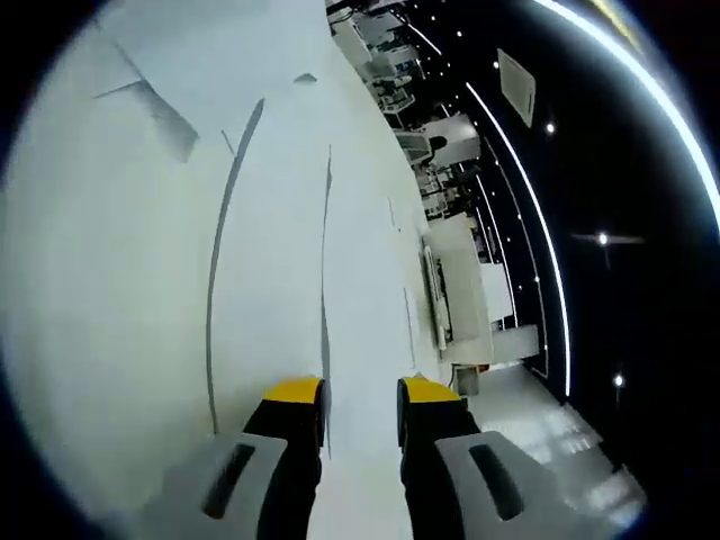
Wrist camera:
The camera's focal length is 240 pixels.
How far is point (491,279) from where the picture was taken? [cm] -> 82.4 cm.
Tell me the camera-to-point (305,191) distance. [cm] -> Close to 16.3 cm.
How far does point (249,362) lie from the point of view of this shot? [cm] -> The depth is 9.1 cm.
